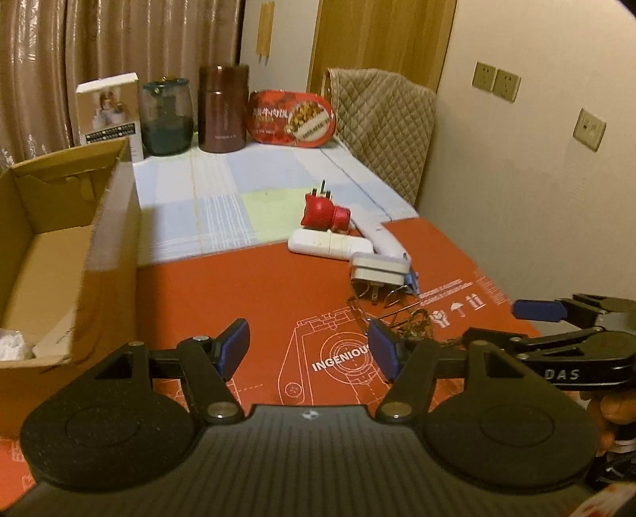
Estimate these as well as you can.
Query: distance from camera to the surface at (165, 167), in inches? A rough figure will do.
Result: 21 inches
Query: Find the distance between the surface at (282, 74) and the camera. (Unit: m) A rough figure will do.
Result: 0.84 metres
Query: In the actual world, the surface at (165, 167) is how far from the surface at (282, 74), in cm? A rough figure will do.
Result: 55 centimetres
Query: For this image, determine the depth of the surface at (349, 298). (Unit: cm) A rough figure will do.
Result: 34 centimetres
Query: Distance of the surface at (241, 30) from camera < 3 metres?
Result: yes
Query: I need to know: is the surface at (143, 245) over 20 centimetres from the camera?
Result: yes
